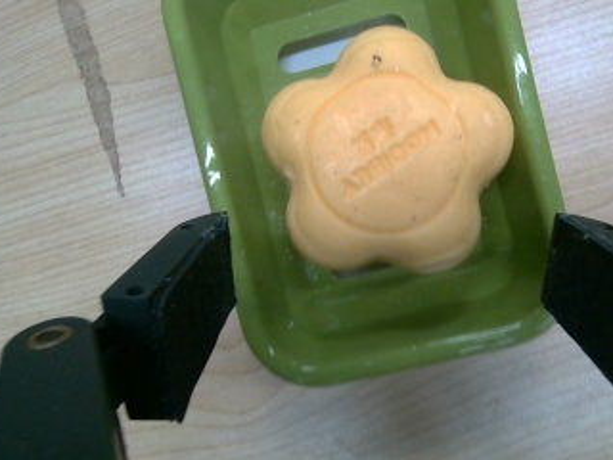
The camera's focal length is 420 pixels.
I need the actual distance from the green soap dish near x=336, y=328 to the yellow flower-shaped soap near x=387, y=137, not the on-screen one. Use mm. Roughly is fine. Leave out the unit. 62
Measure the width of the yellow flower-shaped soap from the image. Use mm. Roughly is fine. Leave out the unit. 55
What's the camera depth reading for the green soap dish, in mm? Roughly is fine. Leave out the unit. 128
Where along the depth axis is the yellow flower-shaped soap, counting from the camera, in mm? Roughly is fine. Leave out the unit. 97
